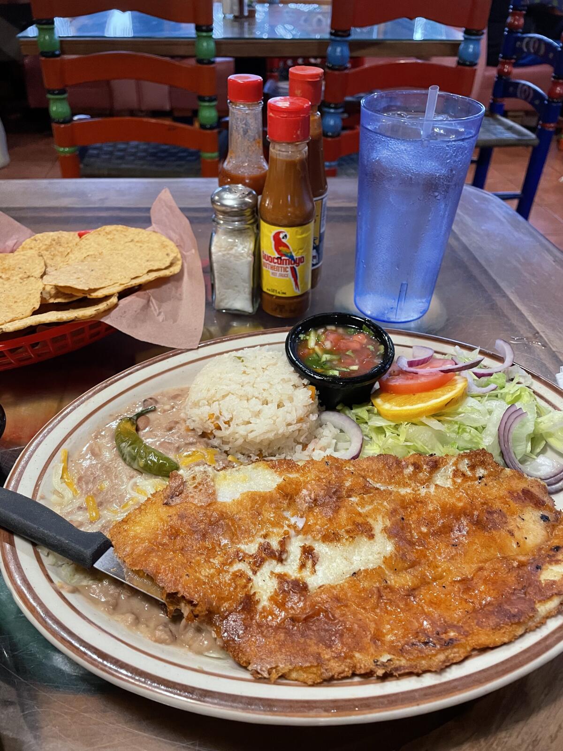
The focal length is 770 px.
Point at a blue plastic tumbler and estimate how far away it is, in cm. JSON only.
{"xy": [408, 197], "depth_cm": 52.4}
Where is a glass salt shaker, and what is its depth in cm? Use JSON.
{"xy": [235, 249], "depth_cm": 55.1}
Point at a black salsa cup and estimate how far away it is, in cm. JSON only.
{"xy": [333, 383], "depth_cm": 49.0}
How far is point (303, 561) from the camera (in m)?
0.391
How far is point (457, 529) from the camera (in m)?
0.407
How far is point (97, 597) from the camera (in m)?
0.394
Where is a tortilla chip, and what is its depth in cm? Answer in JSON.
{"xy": [116, 261], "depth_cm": 56.5}
